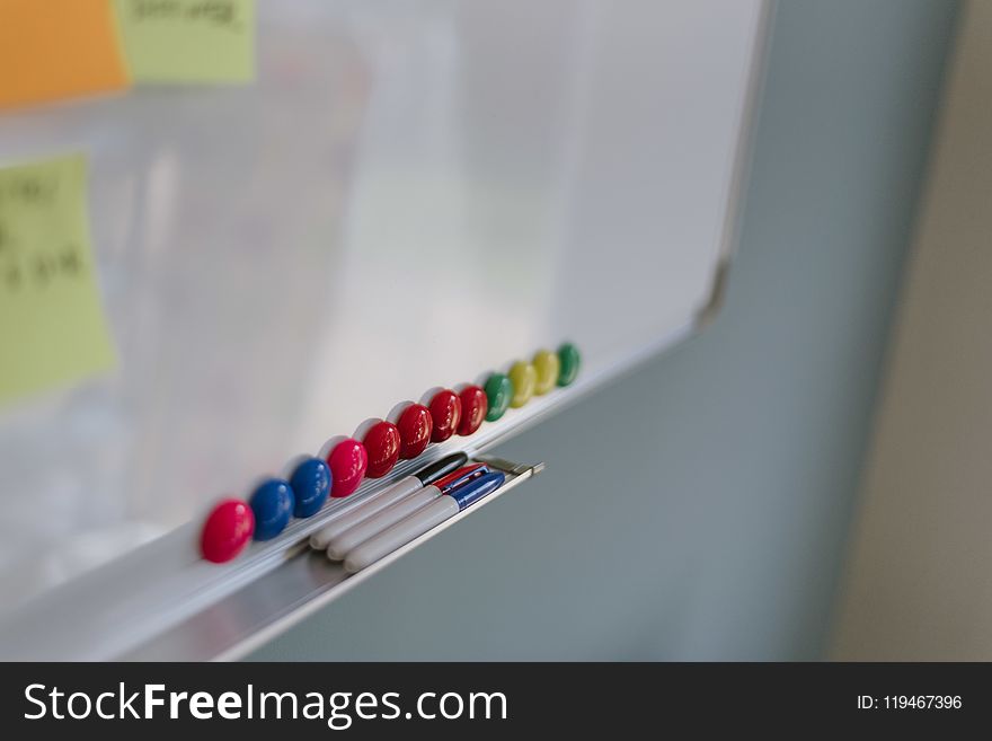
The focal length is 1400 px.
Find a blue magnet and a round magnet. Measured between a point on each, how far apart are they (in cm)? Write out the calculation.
Blue magnet: at (272, 508), depth ≈ 56.9 cm
Round magnet: at (227, 530), depth ≈ 55.5 cm
Difference in the image plane ≈ 1.7 cm
Depth difference = 56.9 - 55.5 = 1.4 cm
Distance = sqrt(difference in the image plane^2 + depth difference^2) = sqrt(1.7^2 + 1.4^2) = 2.2 cm
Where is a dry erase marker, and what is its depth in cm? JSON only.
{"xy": [400, 511], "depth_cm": 62.0}
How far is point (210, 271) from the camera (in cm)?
52.8
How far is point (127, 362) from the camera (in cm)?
50.9
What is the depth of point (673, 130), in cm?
81.3
